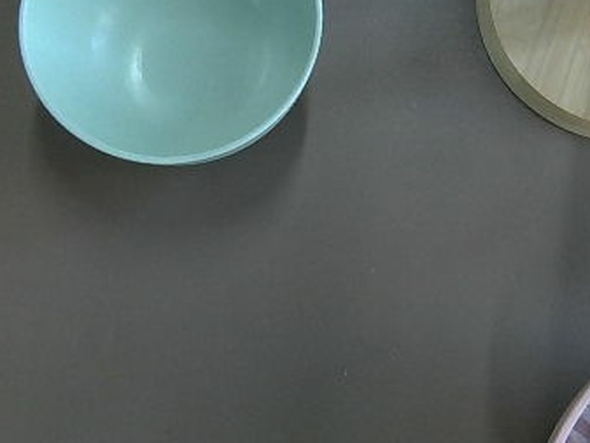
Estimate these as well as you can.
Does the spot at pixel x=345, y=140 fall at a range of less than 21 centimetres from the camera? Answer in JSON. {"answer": false}
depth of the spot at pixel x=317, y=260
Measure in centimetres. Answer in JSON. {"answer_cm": 40.3}
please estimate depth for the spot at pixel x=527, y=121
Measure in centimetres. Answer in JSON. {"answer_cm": 40.6}
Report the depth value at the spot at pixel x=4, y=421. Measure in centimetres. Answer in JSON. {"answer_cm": 40.1}
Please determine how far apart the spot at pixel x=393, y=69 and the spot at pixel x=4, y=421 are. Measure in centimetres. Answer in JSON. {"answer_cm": 25.6}
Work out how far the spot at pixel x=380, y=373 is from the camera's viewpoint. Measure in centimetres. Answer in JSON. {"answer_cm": 39.1}
